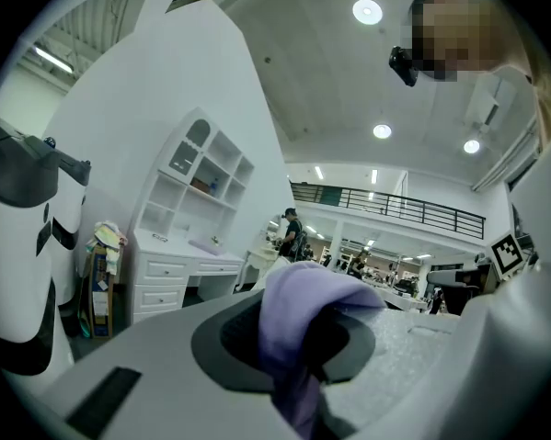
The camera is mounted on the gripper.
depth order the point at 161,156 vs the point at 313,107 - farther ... The point at 313,107
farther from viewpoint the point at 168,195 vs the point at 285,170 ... The point at 285,170
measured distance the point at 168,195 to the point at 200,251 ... 61.6 cm
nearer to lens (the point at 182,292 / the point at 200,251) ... The point at 182,292
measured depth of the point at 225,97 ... 138.4 cm
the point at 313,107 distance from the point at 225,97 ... 445.9 cm
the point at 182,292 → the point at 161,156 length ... 111.6 cm
